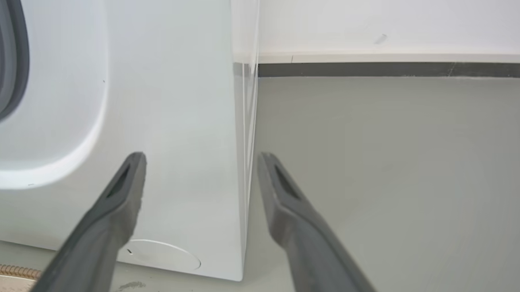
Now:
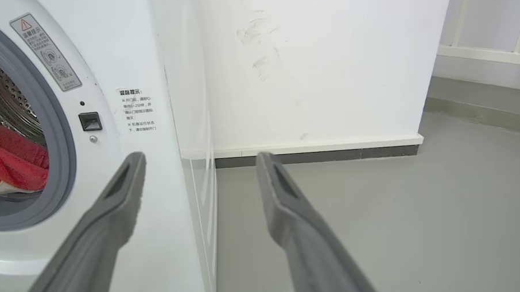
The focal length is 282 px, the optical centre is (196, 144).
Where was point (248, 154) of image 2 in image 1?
[299, 61]
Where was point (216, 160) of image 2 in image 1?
[260, 66]
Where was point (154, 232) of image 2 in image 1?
[168, 147]
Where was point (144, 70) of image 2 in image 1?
out of view
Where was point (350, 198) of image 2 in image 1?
[431, 125]
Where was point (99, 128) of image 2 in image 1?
out of view
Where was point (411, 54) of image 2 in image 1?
out of view
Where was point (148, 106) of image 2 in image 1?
out of view
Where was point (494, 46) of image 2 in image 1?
out of view
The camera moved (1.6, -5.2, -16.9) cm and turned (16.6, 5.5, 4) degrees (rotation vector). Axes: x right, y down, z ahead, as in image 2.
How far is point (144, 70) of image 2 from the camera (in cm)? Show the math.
In image 1: out of view, so can't triangulate
Depth ≈ 26.9 cm
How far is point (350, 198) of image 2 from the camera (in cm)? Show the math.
In image 1: (431, 125)
Lens distortion: too large to triangulate
Depth ≈ 83.2 cm
